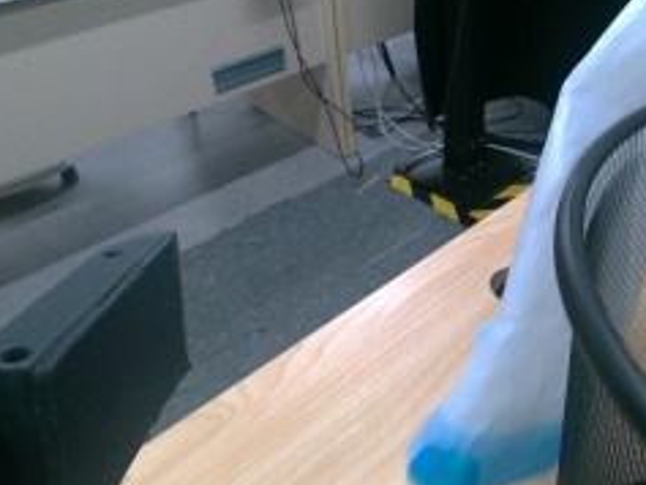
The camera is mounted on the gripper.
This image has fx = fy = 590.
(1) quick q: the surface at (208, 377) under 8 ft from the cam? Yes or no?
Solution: Yes.
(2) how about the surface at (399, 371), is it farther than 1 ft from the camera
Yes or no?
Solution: Yes.
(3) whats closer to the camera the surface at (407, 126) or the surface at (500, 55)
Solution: The surface at (500, 55).
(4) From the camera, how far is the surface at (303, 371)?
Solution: 1.5 ft.
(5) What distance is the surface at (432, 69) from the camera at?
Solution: 5.0 ft.
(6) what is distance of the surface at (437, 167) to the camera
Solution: 5.5 ft.
